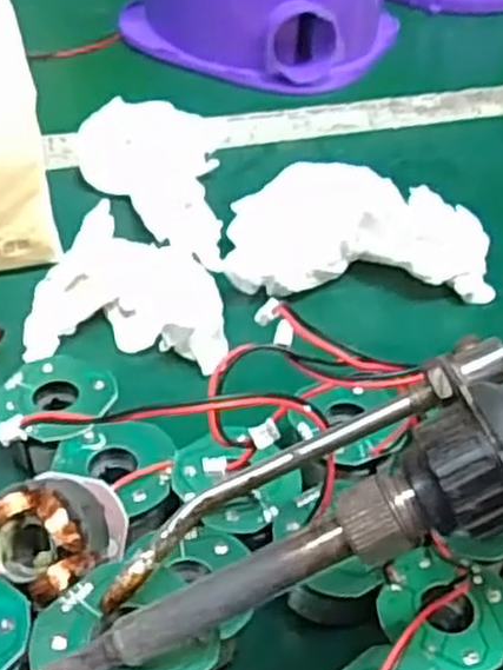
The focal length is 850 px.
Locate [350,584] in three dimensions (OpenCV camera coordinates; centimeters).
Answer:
(2.3, 5.8, 19.5)

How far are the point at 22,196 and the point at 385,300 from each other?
0.13m

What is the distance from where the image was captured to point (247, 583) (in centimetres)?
13.3

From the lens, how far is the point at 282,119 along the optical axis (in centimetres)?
40.4

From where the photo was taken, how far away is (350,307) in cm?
30.8

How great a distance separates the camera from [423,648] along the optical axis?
0.596 ft

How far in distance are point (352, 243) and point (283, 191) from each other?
0.101 feet

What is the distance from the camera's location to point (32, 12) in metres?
0.94

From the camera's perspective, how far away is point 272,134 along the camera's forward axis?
39.6 centimetres

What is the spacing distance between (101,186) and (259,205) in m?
0.07

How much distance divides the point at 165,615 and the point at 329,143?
0.915 ft

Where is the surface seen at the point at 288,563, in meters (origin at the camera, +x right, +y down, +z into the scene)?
(0.006, 0.036, 0.132)

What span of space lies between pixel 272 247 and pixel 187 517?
16.5 cm

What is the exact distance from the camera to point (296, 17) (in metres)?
0.43

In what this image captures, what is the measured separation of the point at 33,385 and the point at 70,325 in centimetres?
4.8

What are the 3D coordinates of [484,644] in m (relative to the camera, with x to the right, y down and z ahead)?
(0.051, 0.068, 0.184)

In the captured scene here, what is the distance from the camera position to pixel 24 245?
29.9 centimetres

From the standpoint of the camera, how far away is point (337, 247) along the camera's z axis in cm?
30.1
